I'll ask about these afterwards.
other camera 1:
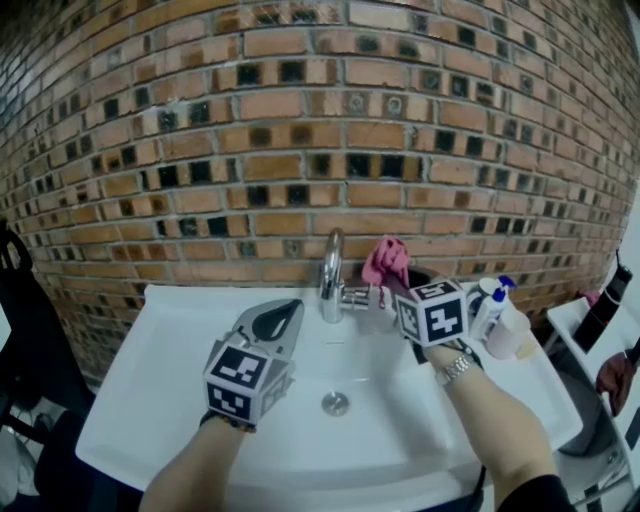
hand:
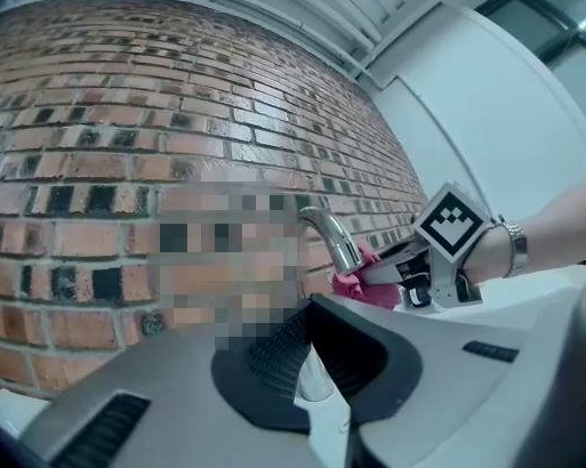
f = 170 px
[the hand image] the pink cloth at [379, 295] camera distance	24.5 centimetres
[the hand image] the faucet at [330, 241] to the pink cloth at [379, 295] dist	17.3 centimetres
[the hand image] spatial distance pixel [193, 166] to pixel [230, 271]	20.1 centimetres
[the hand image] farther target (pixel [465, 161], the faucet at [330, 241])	Pixel [465, 161]
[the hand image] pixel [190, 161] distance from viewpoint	27.9 centimetres
